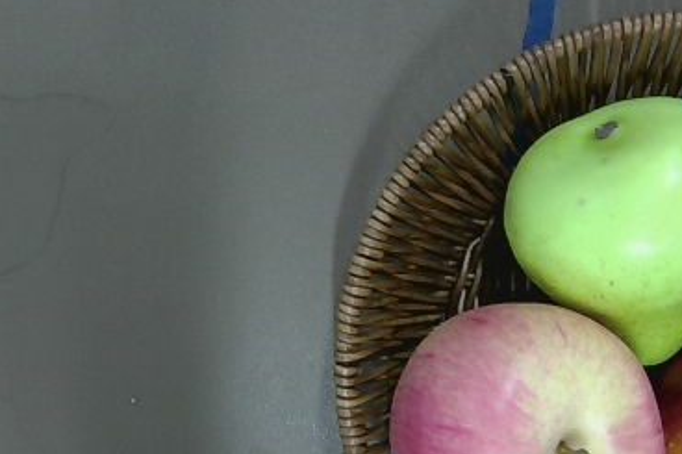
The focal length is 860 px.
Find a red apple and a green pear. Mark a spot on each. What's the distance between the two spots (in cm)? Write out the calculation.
Red apple: at (525, 410), depth: about 25.0 cm
Green pear: at (636, 202), depth: about 24.9 cm
Offset in the image plane: about 6.9 cm
Depth offset = 25.0 - 24.9 = 0.1 cm
Distance = sqrt(offset in the image plane^2 + depth offset^2) = sqrt(6.9^2 + 0.1^2) = 6.9 cm
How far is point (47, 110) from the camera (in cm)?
32.0
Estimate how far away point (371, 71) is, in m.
0.317
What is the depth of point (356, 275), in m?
0.285
